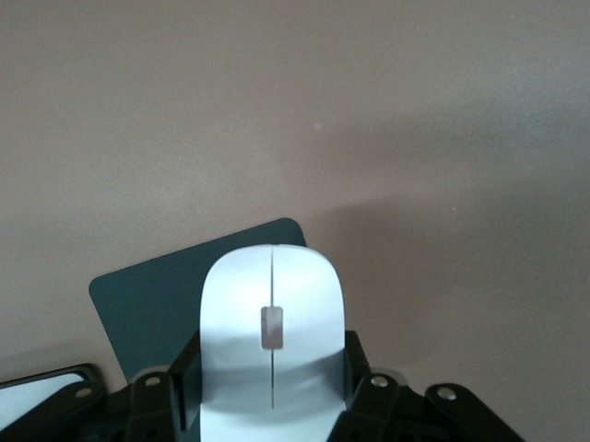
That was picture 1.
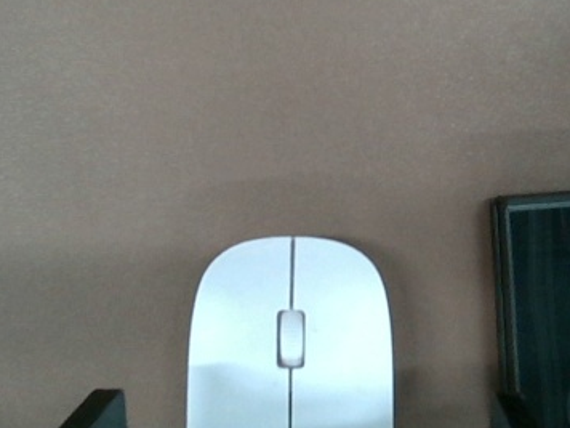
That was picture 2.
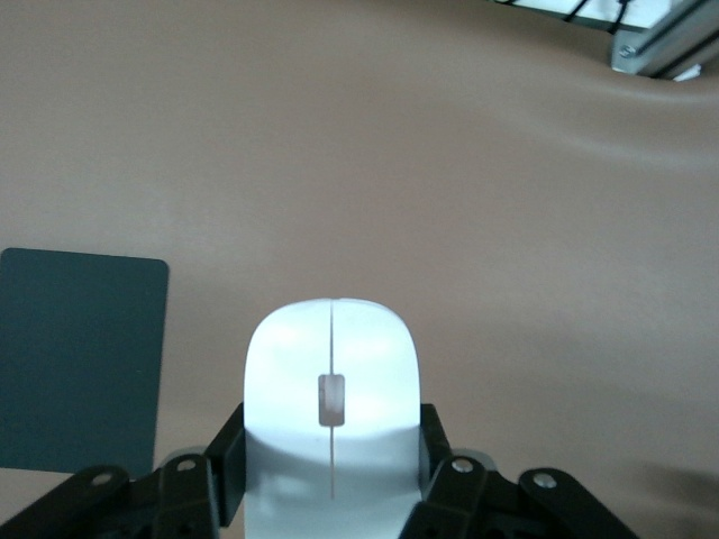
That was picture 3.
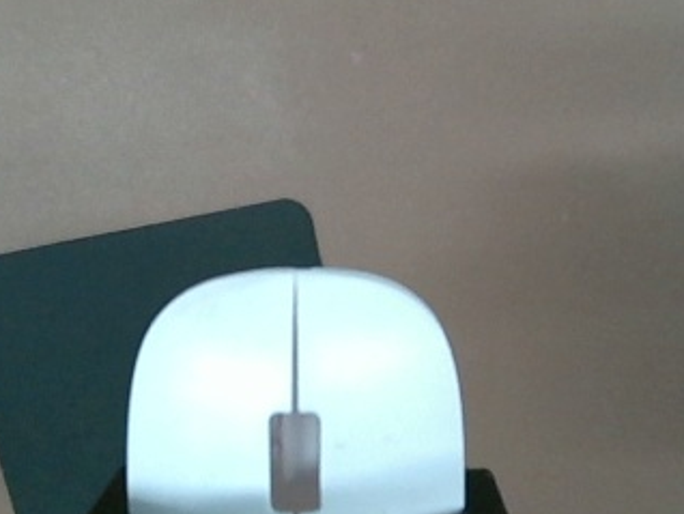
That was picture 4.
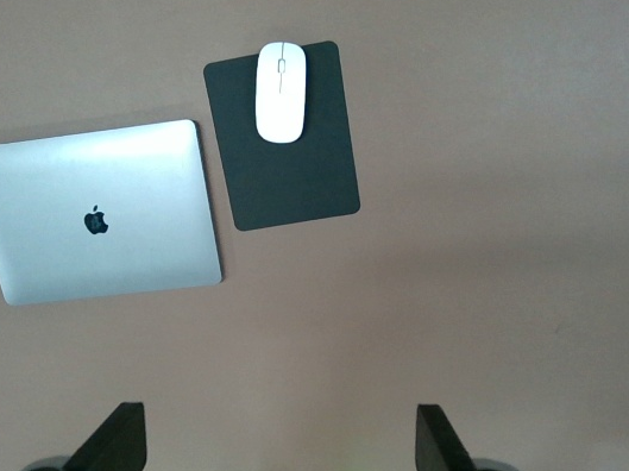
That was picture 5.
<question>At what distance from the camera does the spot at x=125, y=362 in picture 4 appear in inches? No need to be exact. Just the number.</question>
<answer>14</answer>
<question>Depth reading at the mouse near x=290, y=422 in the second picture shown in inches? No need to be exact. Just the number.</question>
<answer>7</answer>
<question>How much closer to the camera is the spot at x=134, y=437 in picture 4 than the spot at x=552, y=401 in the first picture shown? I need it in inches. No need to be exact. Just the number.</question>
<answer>4</answer>
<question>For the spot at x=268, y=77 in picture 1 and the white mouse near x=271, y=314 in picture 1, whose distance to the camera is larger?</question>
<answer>spot at x=268, y=77 in picture 1</answer>
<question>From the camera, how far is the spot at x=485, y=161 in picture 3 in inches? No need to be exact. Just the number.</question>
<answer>16</answer>
